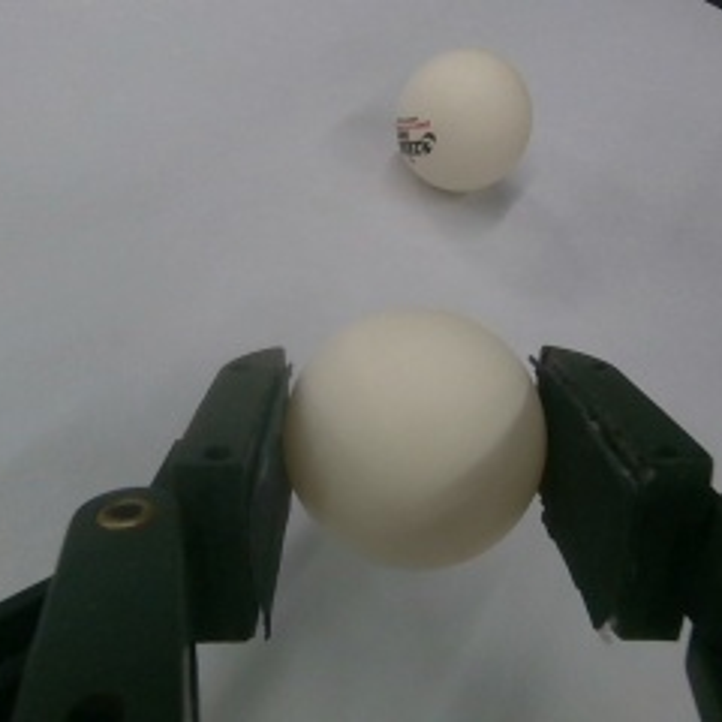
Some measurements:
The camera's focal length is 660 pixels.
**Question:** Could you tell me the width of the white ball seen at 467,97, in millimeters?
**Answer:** around 37mm

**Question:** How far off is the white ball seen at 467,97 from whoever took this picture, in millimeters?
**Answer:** around 177mm

